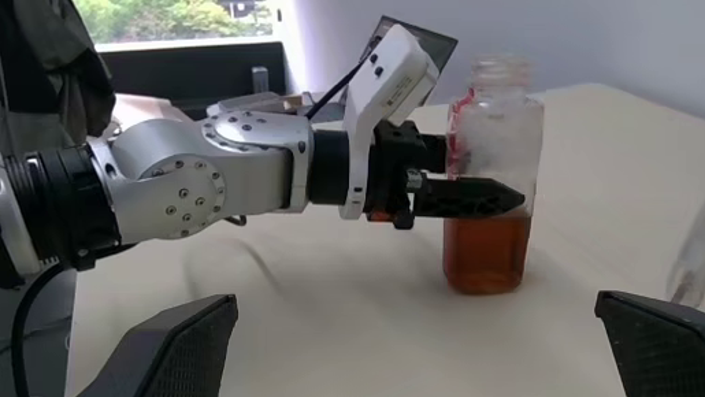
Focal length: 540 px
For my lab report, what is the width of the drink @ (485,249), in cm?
Close to 5.7 centimeters.
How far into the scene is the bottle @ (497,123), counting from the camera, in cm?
Somewhere near 33.7 centimeters.
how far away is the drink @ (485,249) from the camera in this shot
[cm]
Depth: 37.2 centimeters.
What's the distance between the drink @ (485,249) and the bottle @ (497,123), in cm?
Somewhere around 8.6 centimeters.
